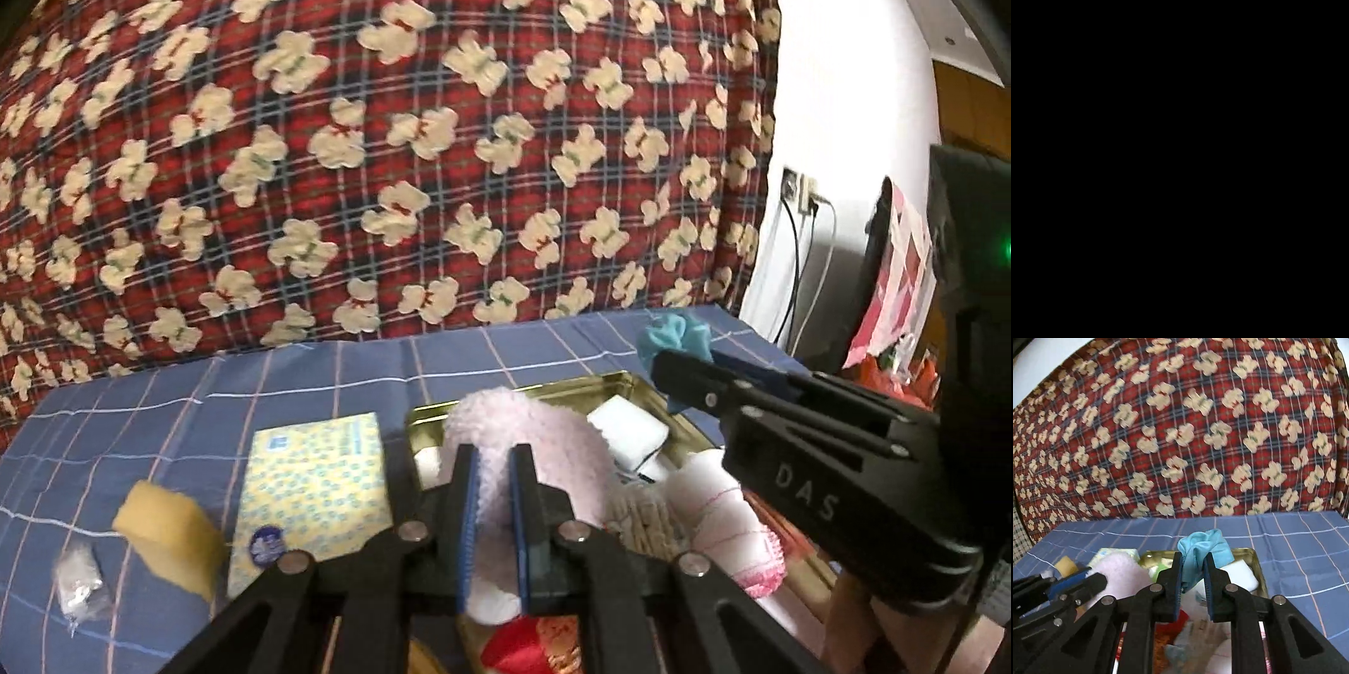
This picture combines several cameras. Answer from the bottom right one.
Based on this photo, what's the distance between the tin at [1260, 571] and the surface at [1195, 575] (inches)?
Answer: 5.2 inches
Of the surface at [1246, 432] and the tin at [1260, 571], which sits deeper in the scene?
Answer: The surface at [1246, 432]
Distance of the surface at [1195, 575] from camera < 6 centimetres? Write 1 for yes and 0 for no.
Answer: 0
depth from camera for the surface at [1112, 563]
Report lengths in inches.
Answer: 5.5 inches
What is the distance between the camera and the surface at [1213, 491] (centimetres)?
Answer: 44.4 centimetres
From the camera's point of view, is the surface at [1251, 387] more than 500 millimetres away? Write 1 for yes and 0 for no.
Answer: 0
